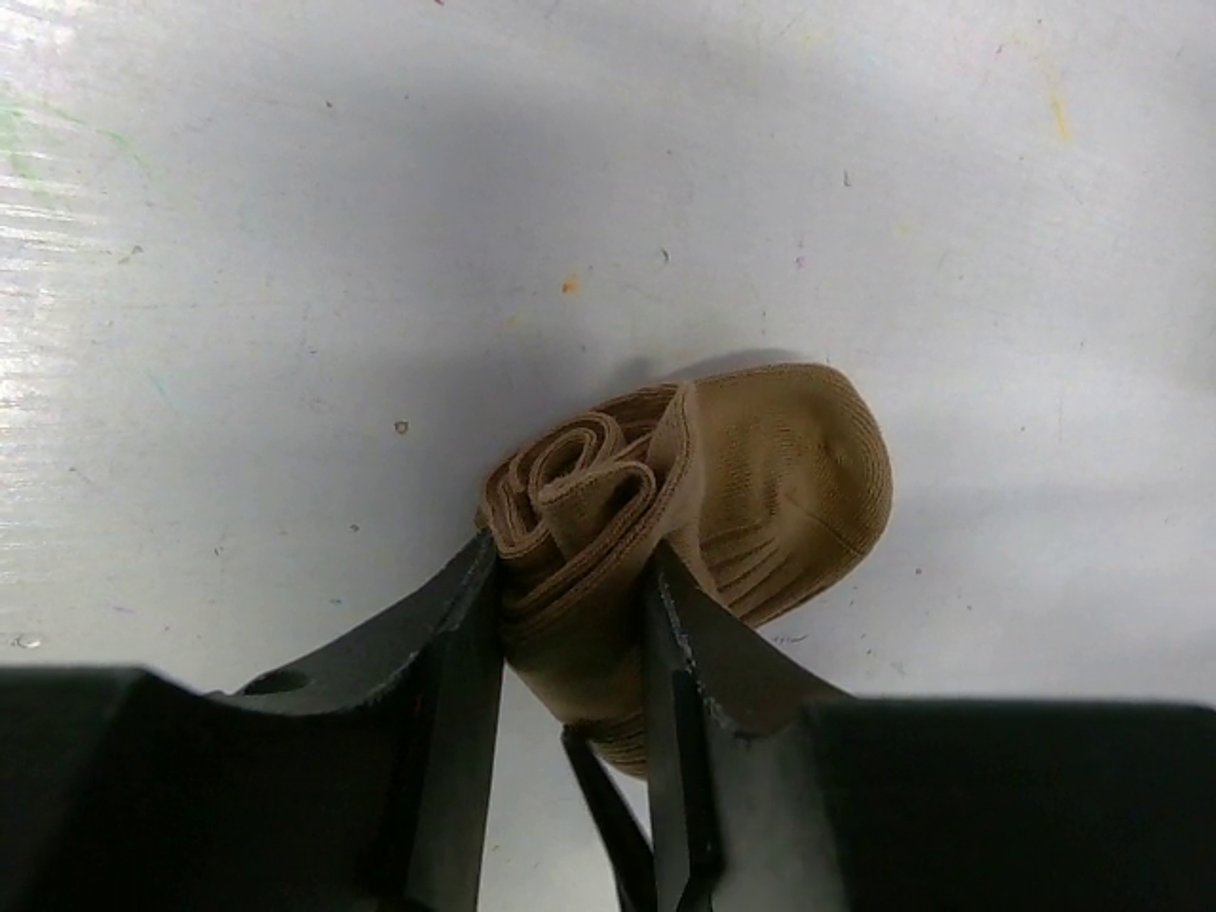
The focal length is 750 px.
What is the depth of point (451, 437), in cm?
15.1
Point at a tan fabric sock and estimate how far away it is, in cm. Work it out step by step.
Position in the image: (757, 470)
Opposite edges: (518, 672), (826, 367)
Span in pixels = sqrt((826 - 518)**2 + (672 - 367)**2) = 433 px
Physical span ~ 9.5 cm
Depth = focal length * physical span / span in pixels = 750 * 9.5 / 433 = 16.5 cm
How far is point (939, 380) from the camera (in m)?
0.210
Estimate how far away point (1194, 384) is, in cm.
27.4
